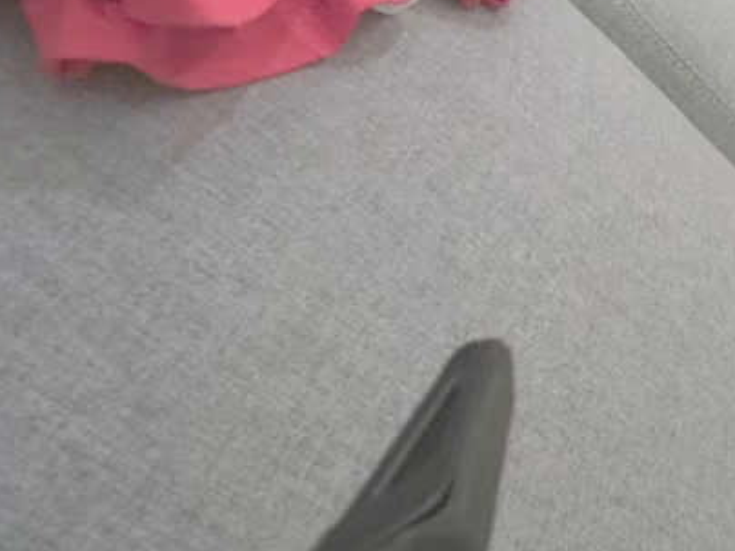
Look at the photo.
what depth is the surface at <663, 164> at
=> roughly 37.7 centimeters
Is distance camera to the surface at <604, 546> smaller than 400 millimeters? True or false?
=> true
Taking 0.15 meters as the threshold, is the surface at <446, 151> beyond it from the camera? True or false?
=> true
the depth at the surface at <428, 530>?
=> roughly 8.2 centimeters
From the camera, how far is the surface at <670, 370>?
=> roughly 28.7 centimeters
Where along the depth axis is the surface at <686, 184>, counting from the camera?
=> roughly 37.9 centimeters
